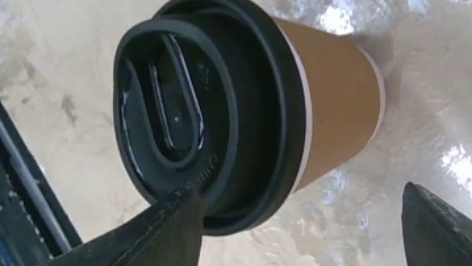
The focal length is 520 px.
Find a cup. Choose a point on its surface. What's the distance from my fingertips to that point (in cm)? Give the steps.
Where the fingertips would meet: pixel (300, 195), depth ≈ 14.9 cm
Cup: pixel (243, 104), depth ≈ 16.1 cm
Forward = object depth - fingertip depth = 16.1 - 14.9 = 1.2 cm
Right of the fingertips ≈ -1.8 cm
Down from the fingertips ≈ -2.7 cm
Distance = √(forward² + right² + down²) = √(1.2² + (-1.8)² + (-2.7)²) = 3.5 cm
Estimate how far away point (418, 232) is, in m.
0.125
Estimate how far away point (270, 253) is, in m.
0.304
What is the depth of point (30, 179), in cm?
44.5
